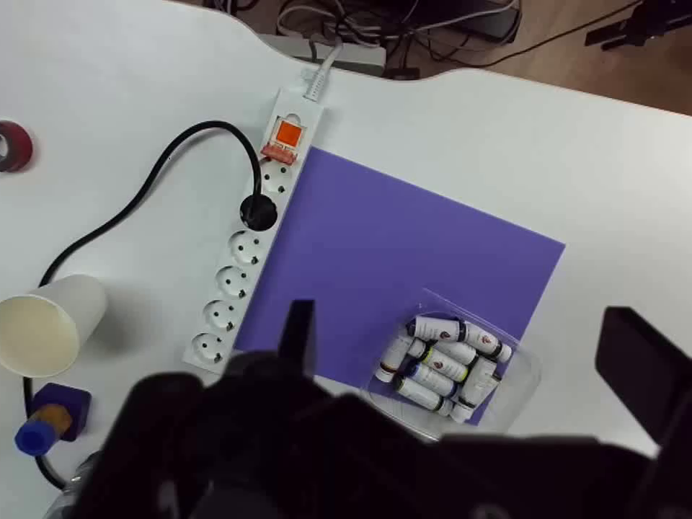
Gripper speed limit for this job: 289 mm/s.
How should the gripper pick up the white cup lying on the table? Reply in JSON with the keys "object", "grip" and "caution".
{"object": "white cup", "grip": "close gently around the sides", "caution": "avoid squeezing hard, and keep clear of the black cable beside it"}
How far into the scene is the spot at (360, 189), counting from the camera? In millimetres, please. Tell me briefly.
Maybe 593 mm.
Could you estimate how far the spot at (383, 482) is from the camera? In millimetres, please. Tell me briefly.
Roughly 78 mm.
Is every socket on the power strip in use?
No, several are empty.
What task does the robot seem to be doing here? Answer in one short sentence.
It seems to be handling items on a white table, perhaps the small bottles in the clear tray.
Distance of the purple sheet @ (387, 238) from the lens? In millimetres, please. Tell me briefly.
Looks like 609 mm.
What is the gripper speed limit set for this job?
289 mm/s
